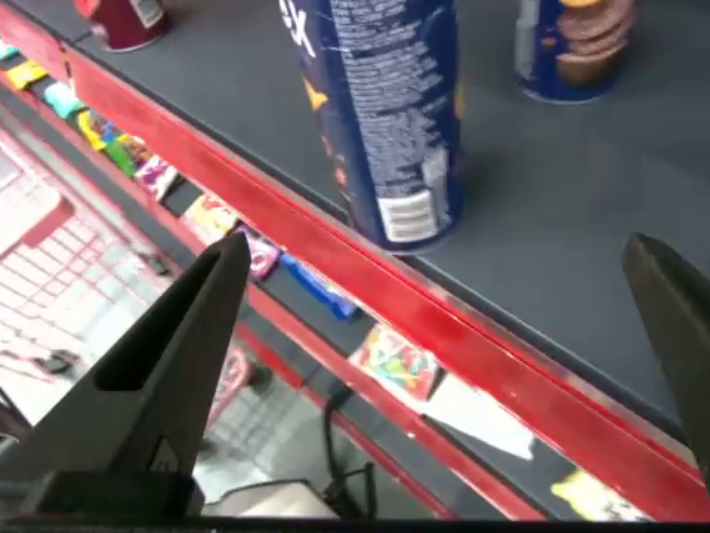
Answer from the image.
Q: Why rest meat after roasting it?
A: Resting lets the juices settle back into the meat so it stays moist when cut.
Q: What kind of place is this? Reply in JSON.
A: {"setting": "store shelves"}
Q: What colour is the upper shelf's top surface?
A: The upper shelf's top surface is dark grey.
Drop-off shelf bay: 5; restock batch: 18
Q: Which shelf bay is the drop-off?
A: The drop-off shelf bay is 5.
Q: Guess how far the spot at pixel 247,459 is from the lens.
A: About 1161 millimetres.
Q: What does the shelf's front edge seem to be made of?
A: Painted metal
